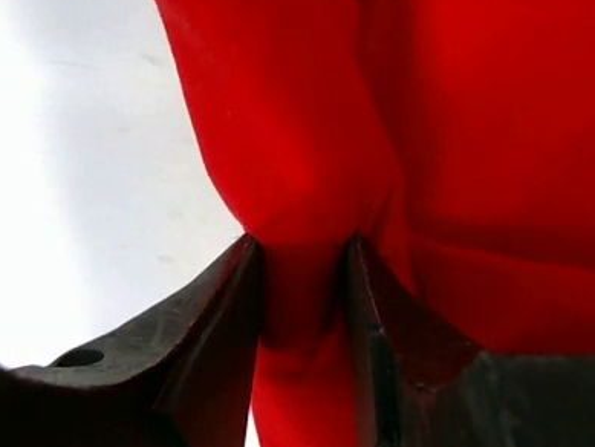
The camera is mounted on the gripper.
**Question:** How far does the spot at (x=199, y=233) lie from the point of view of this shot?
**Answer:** About 212 mm.

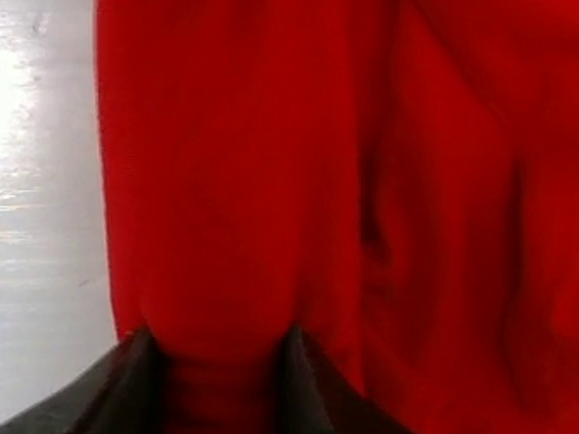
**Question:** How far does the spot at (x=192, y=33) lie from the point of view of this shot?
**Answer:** About 130 mm.

